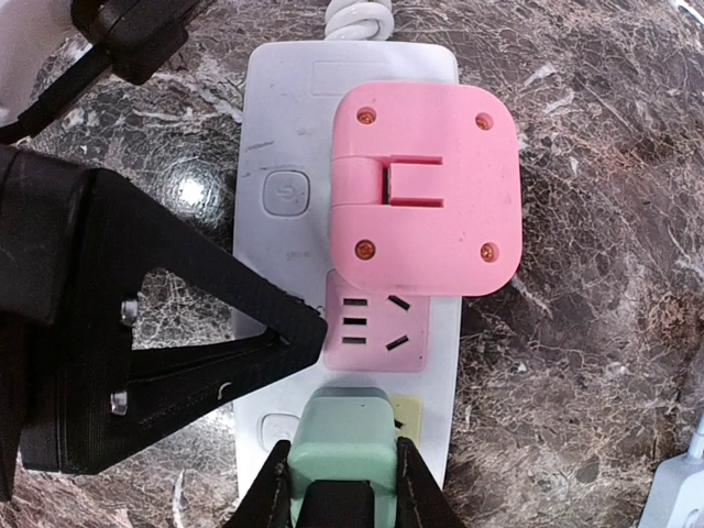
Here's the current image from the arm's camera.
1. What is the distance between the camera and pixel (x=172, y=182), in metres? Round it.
0.15 metres.
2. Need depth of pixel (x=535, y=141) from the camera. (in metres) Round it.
0.15 metres.
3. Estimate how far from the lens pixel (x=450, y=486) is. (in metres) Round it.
0.15 metres.
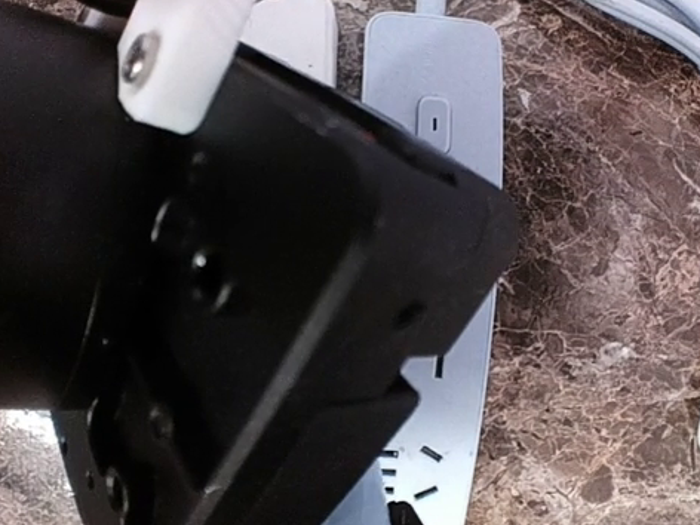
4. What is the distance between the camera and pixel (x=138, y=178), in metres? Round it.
0.05 metres.
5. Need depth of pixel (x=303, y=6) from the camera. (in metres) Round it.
0.14 metres.
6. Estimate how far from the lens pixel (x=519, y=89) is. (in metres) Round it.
0.17 metres.
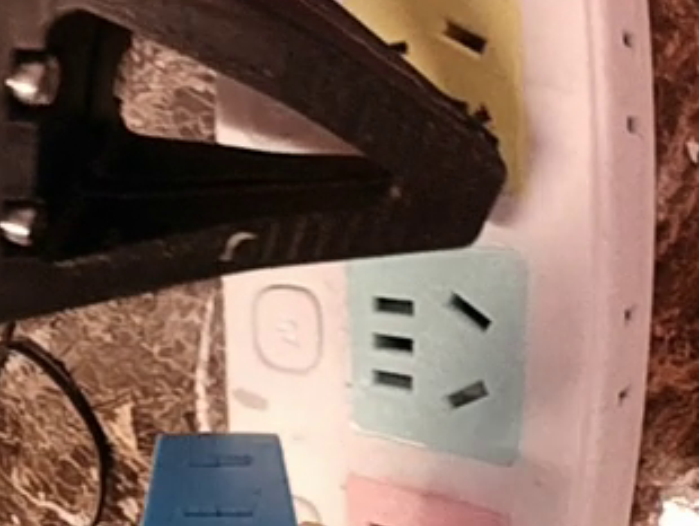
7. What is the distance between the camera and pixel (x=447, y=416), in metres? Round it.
0.12 metres.
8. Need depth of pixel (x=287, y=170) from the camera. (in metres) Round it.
0.11 metres.
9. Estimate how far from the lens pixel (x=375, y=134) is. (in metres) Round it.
0.10 metres.
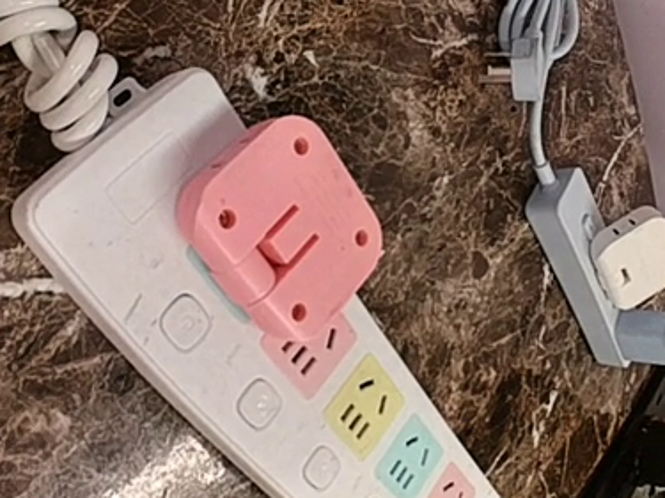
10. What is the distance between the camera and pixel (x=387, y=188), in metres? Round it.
0.29 metres.
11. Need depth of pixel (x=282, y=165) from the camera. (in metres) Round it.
0.19 metres.
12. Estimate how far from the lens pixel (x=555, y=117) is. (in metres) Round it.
0.39 metres.
